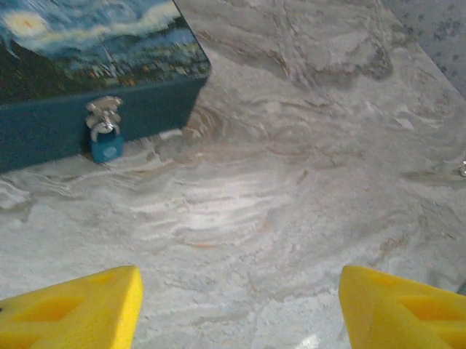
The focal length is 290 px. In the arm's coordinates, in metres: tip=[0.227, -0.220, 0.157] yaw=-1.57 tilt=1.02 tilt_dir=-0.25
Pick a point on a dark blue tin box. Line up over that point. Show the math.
Dark blue tin box: at (71, 52)
Going straight down, the gripper lands at: (168, 312)
Offset right in the image ≈ -0.093 m
Offset up in the image ≈ 0.143 m
Image right, in the arm's axes = (cos(yaw), sin(yaw)) = (cos(-1.57), sin(-1.57)) = (0.001, -1.000)
Image up, in the arm's axes = (-sin(yaw), cos(yaw)) = (1.000, 0.001)
Move = offset right · image right + offset up · image up = -0.093 · (0.001, -1.000) + 0.143 · (1.000, 0.001) = (0.143, 0.093) m
Target = tip + move = (0.227, -0.220) + (0.143, 0.093) = (0.370, -0.127) m
Distance to move = √(0.143² + 0.093²) = 0.171 m
Lined up to begin with (within 0.02 m)? 0.171 ≥ 0.02, so no
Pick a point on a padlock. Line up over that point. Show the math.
Padlock: at (107, 141)
Going straight down, the gripper lands at: (168, 312)
Offset right in the image ≈ -0.066 m
Offset up in the image ≈ 0.115 m
Image right, in the arm's axes = (cos(yaw), sin(yaw)) = (cos(-1.57), sin(-1.57)) = (0.001, -1.000)
Image up, in the arm's axes = (-sin(yaw), cos(yaw)) = (1.000, 0.001)
Move = offset right · image right + offset up · image up = -0.066 · (0.001, -1.000) + 0.115 · (1.000, 0.001) = (0.115, 0.066) m
Target = tip + move = (0.227, -0.220) + (0.115, 0.066) = (0.342, -0.154) m
Distance to move = √(0.115² + 0.066²) = 0.133 m
Lined up to begin with (within 0.02 m)? 0.133 ≥ 0.02, so no
